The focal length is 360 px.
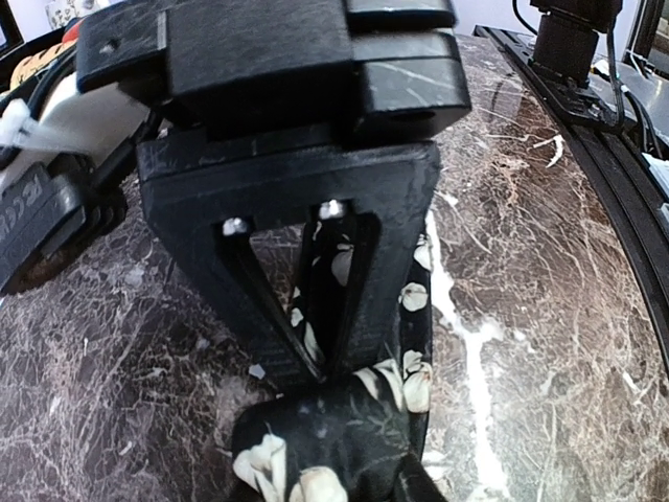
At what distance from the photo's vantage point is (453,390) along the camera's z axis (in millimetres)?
112

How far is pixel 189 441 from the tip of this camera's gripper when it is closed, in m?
0.049

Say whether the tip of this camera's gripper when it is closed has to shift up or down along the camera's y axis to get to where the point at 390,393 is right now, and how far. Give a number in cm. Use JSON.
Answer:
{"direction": "up", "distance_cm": 2.1}

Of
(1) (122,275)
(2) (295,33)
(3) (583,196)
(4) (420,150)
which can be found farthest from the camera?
(3) (583,196)

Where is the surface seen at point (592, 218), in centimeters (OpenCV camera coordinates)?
(15.1, -2.0, 16.4)

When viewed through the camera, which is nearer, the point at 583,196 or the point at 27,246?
the point at 27,246

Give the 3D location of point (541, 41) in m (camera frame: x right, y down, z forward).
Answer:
(0.212, -0.206, 0.264)

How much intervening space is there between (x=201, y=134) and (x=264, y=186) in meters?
0.018

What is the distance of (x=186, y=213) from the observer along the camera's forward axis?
0.232ft

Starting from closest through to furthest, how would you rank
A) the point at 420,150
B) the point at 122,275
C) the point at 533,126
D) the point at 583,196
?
the point at 420,150
the point at 122,275
the point at 583,196
the point at 533,126

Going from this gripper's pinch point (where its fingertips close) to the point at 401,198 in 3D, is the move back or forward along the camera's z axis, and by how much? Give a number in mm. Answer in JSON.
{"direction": "back", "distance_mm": 19}

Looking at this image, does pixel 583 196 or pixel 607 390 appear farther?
pixel 583 196

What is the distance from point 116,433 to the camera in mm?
102

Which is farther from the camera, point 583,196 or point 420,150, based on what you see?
point 583,196

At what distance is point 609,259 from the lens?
14.4cm

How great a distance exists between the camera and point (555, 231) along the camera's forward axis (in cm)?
15.8

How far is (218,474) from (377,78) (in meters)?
0.115

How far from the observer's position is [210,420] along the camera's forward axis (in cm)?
10.8

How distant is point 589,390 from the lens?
0.104 meters

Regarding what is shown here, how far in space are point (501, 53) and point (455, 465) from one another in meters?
0.426

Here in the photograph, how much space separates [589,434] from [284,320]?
0.116 m

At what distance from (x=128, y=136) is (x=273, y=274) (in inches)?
3.15

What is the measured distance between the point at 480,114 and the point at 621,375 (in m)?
0.201

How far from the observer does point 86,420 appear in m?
0.104

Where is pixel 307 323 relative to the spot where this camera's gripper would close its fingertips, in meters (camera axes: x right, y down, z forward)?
(-0.008, -0.030, 0.028)

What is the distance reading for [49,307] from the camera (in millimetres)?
137

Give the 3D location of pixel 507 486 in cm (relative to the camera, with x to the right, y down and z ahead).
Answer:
(5.8, 7.5, 8.7)
